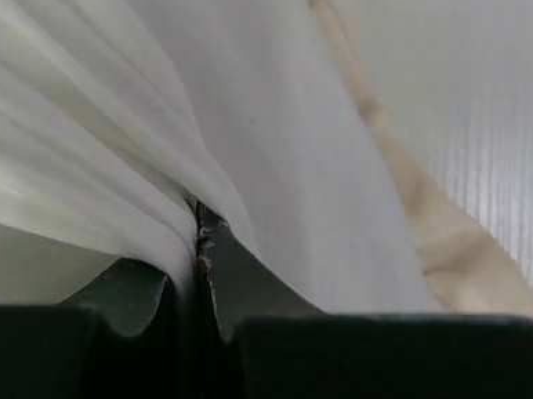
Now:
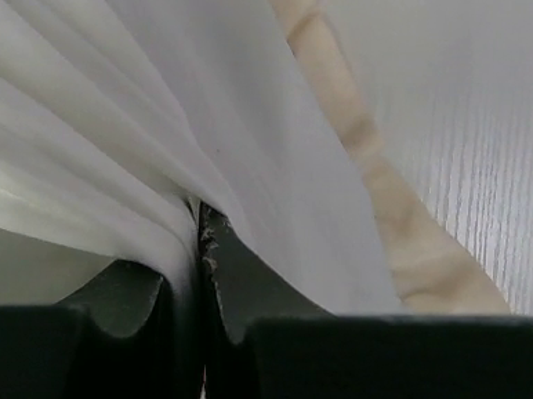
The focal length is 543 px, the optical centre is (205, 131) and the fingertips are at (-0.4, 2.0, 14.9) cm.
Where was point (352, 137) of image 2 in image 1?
[364, 116]
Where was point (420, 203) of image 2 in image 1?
[430, 179]
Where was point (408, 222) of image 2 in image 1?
[418, 199]
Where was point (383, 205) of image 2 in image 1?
[397, 180]
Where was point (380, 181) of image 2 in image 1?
[390, 158]
